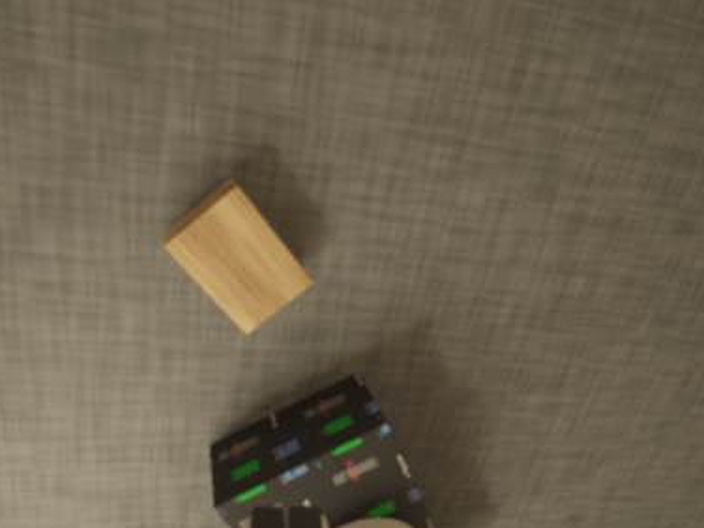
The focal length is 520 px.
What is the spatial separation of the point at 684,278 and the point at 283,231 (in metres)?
0.295

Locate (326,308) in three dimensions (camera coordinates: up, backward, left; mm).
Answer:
(-29, -326, 18)

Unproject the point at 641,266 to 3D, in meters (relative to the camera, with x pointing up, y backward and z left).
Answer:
(-0.005, -0.388, -0.197)

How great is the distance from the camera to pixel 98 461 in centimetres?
31.3

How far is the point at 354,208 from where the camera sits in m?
0.311

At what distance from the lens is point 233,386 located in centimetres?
32.5

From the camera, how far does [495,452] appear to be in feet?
1.352

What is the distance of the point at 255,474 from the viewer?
293mm

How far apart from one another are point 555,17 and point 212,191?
206mm

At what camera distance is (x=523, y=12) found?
304 millimetres

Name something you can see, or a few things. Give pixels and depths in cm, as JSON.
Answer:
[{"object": "block", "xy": [236, 257], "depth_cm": 27.0}, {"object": "box", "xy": [336, 474], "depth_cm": 29.7}]

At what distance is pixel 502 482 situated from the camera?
427 millimetres

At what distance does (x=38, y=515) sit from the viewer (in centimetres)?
31.2
